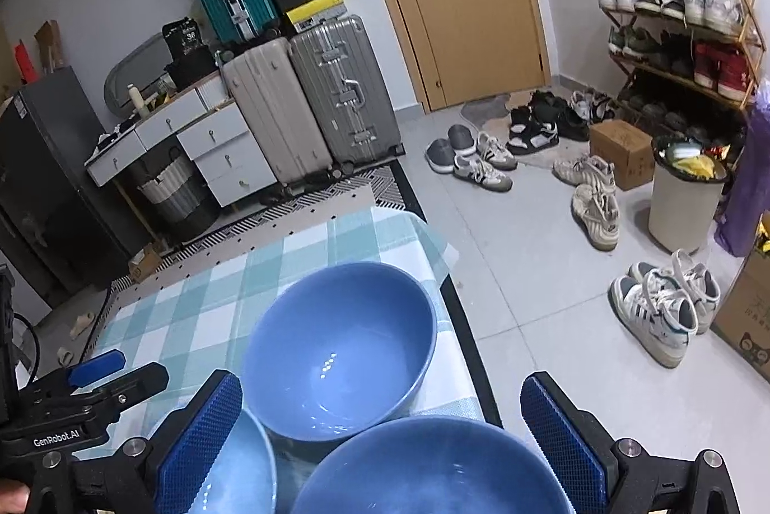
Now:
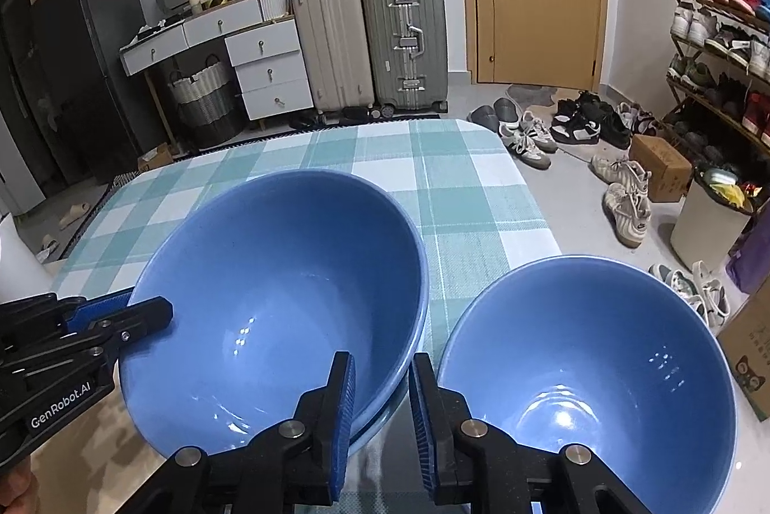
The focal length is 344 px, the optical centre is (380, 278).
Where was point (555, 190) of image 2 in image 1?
[523, 209]
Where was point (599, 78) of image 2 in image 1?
[549, 70]
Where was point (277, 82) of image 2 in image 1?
[237, 166]
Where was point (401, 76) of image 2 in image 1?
[351, 131]
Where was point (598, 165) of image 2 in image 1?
[561, 170]
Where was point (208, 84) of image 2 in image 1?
[174, 181]
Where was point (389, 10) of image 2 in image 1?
[321, 69]
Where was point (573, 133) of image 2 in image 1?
[531, 141]
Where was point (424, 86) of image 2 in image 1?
[375, 135]
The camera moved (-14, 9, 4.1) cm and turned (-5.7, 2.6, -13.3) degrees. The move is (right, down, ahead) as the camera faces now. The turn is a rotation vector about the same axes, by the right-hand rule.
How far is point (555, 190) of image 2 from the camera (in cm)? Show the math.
In image 1: (523, 209)
Lens distortion: too large to triangulate
Depth by eye ~ 119.7 cm
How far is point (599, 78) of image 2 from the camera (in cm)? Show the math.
In image 1: (549, 70)
Lens distortion: too large to triangulate
Depth by eye ~ 205.0 cm
